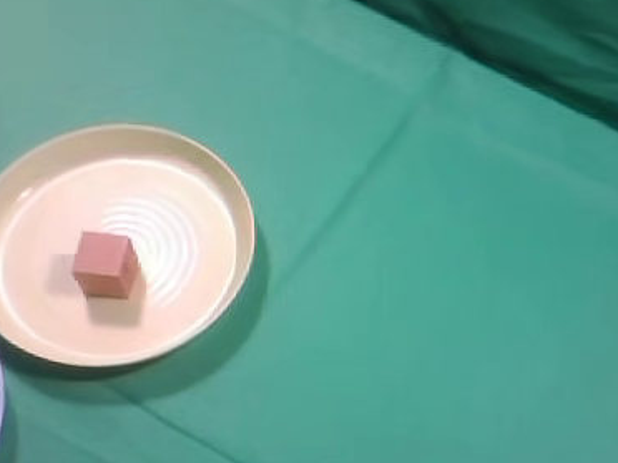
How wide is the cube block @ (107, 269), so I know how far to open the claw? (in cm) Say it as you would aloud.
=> Four centimetres
